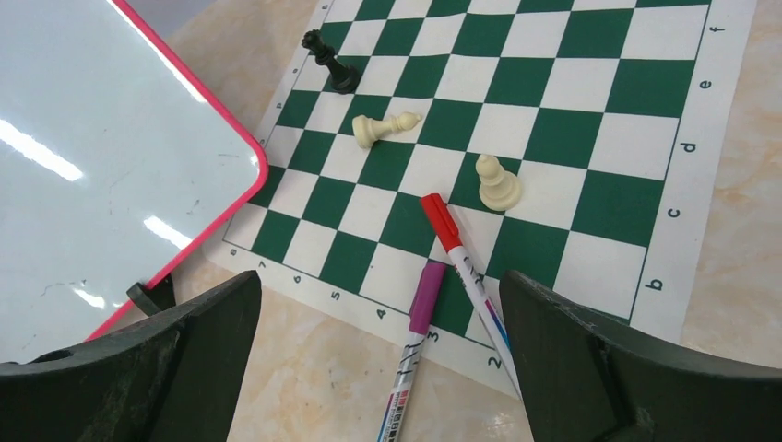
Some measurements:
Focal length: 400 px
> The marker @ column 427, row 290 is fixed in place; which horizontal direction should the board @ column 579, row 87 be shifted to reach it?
left
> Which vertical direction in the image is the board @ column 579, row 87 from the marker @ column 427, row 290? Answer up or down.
up
